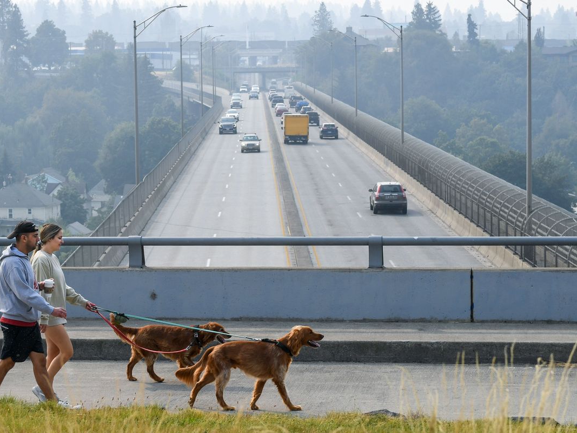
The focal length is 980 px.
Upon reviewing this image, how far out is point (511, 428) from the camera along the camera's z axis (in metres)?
5.92

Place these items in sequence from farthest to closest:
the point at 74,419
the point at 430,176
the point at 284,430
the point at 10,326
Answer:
1. the point at 430,176
2. the point at 10,326
3. the point at 74,419
4. the point at 284,430

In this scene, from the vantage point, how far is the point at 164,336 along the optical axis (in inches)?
368

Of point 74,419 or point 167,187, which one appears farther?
point 167,187

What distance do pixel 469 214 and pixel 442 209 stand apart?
629 centimetres

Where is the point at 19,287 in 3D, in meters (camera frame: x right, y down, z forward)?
(-2.16, 0.57, 7.88)

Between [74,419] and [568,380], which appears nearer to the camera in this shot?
[74,419]

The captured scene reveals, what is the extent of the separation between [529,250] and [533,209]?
1.76 metres

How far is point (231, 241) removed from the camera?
11819 mm

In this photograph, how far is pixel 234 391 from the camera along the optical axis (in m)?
9.25

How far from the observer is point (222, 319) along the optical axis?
37.5ft

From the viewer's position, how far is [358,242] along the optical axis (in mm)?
11673

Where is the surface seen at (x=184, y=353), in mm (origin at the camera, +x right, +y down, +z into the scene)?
(-986, 1290, 9296)

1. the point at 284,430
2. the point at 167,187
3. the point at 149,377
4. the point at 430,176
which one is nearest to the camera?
the point at 284,430

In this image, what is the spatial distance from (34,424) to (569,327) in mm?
6320

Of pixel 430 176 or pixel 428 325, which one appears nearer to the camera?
pixel 428 325

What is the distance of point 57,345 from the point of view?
8552 millimetres

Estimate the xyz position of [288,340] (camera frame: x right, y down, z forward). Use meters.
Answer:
(0.00, 1.06, 8.44)

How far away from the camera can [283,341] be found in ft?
27.8

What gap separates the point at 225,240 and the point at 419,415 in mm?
4998

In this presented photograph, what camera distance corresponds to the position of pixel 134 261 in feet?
38.3

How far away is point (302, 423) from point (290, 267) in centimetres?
410

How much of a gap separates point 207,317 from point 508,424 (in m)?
5.69
